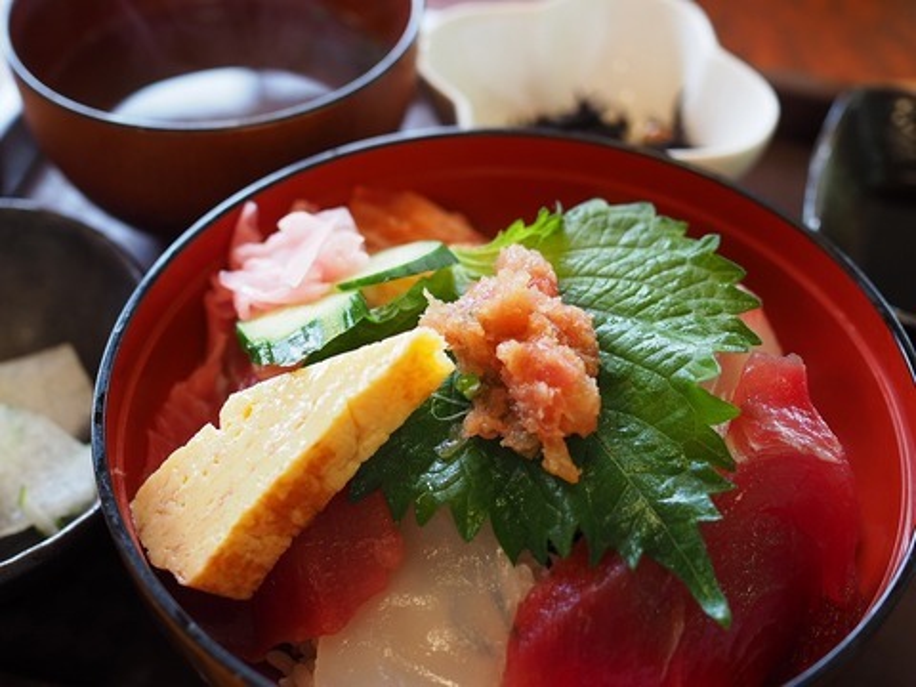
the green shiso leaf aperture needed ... 0.068 m
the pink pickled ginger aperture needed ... 0.029 m
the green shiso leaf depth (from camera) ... 0.286 m
